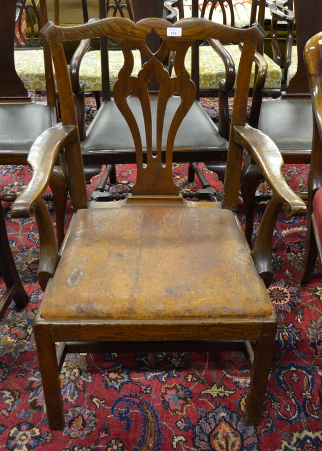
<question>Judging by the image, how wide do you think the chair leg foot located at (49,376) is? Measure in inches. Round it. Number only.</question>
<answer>2</answer>
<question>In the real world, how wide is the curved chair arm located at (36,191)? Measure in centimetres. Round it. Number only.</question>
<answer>6</answer>
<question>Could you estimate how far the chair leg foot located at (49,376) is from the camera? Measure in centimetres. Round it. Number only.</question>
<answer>164</answer>
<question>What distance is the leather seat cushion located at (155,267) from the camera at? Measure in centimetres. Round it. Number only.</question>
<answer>165</answer>
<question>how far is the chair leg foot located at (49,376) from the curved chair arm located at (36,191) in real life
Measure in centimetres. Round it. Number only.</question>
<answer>51</answer>
